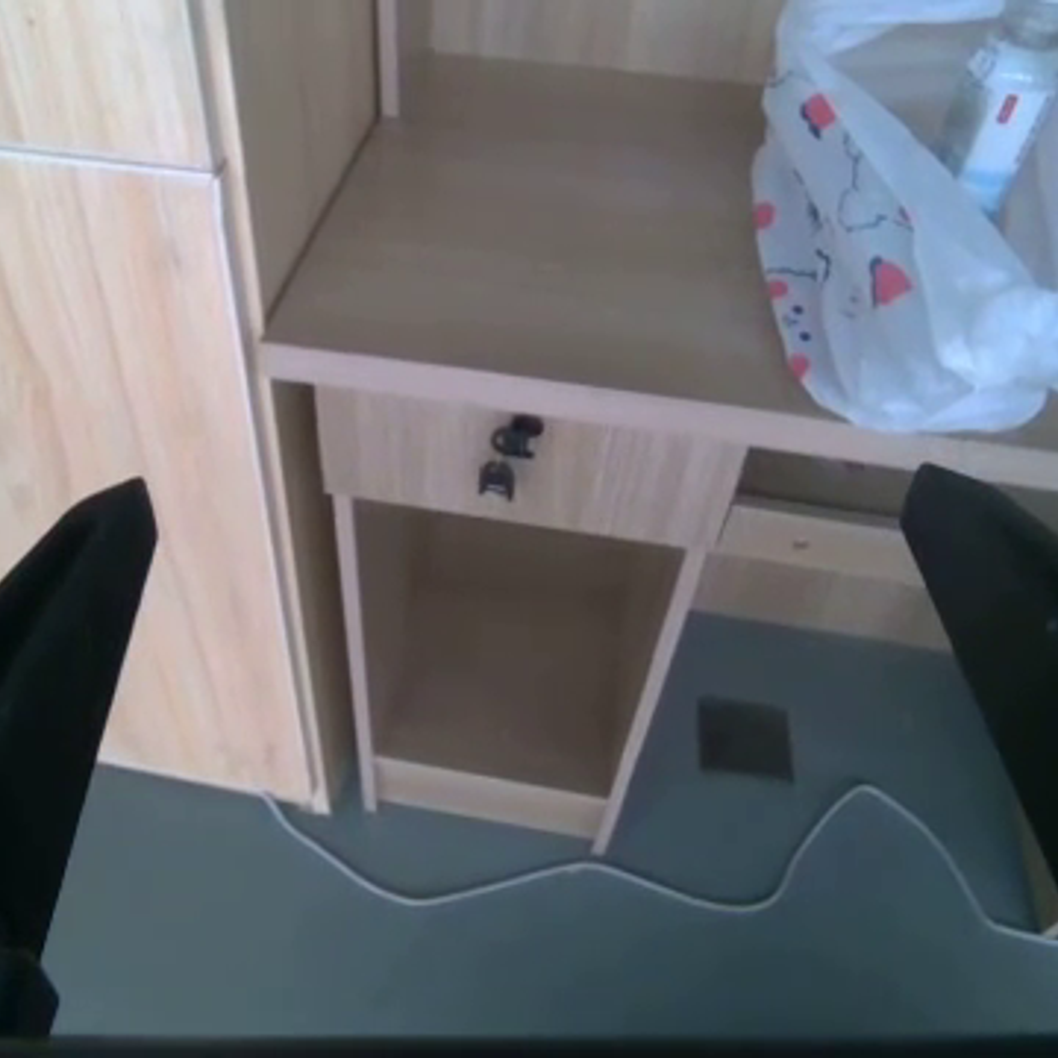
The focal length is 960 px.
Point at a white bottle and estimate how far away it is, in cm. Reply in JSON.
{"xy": [1018, 63], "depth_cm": 52.0}
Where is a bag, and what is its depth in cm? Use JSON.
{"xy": [947, 318], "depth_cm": 45.4}
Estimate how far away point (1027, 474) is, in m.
0.540
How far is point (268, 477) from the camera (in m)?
0.652
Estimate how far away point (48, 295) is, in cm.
56.7
